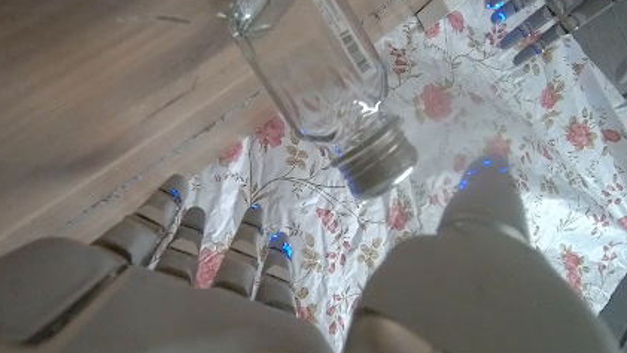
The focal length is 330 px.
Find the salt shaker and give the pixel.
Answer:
(316, 46)

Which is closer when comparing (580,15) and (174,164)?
(174,164)

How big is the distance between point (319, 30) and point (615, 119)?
1164 millimetres

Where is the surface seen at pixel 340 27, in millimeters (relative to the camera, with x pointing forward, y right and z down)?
(132, 9, -51)

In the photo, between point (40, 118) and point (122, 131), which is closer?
point (40, 118)

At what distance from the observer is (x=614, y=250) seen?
94.7 centimetres

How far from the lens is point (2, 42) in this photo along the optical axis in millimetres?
76

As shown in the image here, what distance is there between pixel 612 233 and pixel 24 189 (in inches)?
47.36

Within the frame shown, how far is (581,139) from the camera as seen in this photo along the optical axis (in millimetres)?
974

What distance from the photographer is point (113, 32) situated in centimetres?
10.4

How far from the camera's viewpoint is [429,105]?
0.78 m

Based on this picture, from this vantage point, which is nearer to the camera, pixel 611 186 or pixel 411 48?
pixel 411 48

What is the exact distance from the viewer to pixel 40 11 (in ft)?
0.25

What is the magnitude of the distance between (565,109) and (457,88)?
347 mm

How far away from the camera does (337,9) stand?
5.24 inches

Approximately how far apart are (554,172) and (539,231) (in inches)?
5.72

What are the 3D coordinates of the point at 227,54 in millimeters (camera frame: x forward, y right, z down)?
(194, -51, -65)

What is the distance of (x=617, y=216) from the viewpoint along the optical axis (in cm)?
99.6
